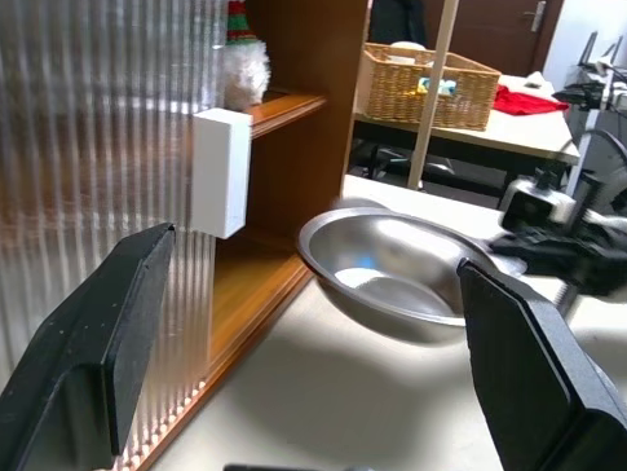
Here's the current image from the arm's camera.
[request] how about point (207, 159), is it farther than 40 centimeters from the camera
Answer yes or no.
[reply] no
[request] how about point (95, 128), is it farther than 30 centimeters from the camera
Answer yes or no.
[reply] no
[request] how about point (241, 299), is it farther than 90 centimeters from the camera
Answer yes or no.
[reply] no
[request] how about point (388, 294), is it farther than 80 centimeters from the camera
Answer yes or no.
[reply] no
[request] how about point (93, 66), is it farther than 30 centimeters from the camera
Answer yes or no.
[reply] no
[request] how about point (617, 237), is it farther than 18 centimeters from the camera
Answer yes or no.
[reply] yes
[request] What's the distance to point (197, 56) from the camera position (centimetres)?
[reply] Its depth is about 21.0 centimeters.
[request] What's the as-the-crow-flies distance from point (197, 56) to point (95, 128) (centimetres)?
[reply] Estimated: 6.3 centimeters.
